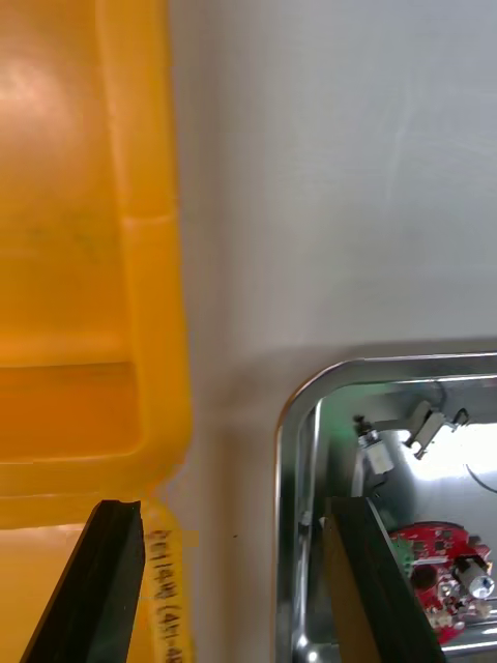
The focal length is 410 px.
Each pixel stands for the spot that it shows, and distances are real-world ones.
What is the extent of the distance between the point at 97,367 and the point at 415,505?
0.20 m

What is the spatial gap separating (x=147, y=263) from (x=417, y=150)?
0.14 metres

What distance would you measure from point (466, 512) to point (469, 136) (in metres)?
0.22

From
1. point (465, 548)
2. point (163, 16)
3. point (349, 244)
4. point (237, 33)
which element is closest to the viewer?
point (163, 16)

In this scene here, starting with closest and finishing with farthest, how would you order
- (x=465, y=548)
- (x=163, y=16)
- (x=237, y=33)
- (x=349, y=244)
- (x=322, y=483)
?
(x=163, y=16), (x=237, y=33), (x=349, y=244), (x=322, y=483), (x=465, y=548)

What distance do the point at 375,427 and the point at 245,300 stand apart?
0.339 ft

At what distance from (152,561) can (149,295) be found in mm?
105

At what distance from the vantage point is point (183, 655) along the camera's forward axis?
17.2 cm

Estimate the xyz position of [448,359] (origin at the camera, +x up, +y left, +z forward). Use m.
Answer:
(-0.017, -0.094, 0.180)

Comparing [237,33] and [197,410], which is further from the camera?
[197,410]

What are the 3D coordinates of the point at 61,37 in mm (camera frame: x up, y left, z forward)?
(107, 67, 152)

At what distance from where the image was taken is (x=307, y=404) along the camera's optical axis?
18.0 centimetres

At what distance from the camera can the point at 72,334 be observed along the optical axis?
19.0cm

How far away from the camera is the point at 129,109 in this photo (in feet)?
0.34

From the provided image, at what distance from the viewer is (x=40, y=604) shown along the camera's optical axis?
0.796 ft

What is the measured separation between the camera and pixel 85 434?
5.78 inches

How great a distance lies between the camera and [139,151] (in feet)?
0.35

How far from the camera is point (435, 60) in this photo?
168 millimetres

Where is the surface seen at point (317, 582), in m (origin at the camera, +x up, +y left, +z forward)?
(-0.167, -0.050, 0.258)

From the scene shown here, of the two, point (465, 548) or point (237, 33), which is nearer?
point (237, 33)

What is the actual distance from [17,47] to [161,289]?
0.382 ft

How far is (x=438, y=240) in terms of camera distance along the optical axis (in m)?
0.19

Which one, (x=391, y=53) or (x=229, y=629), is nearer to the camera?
(x=391, y=53)
